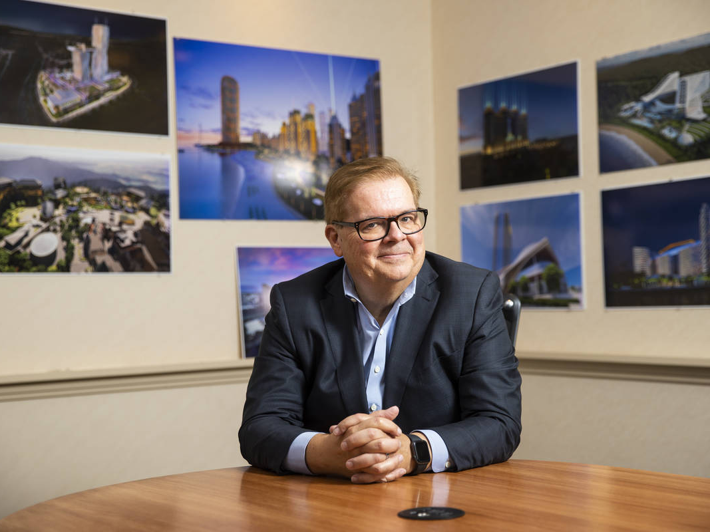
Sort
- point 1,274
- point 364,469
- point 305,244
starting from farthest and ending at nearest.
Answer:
point 305,244
point 1,274
point 364,469

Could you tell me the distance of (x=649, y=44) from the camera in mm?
3350

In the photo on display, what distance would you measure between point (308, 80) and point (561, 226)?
1556 mm

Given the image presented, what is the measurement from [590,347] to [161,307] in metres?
2.11

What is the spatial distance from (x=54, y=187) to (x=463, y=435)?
2.39 m

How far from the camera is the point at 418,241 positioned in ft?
6.44

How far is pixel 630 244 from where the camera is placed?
3410mm

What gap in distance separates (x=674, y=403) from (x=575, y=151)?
4.25 ft

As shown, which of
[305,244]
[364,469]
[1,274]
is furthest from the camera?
[305,244]

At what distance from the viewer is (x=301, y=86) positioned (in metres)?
3.93

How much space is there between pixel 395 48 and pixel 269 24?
768mm

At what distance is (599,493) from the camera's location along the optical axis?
4.60ft

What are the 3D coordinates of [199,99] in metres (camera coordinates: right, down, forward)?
(-0.78, -0.84, 3.66)

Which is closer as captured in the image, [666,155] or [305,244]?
[666,155]

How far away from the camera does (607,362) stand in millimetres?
3435

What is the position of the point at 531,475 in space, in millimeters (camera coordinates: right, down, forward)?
(391, 464, 1606)

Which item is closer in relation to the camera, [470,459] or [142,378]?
[470,459]

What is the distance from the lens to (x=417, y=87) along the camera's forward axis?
4273 millimetres

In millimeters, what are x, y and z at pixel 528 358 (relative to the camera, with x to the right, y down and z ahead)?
(903, 485, 3780)

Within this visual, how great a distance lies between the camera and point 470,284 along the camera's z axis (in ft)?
6.63

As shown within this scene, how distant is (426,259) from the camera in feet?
7.23

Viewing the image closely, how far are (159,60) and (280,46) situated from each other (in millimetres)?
669
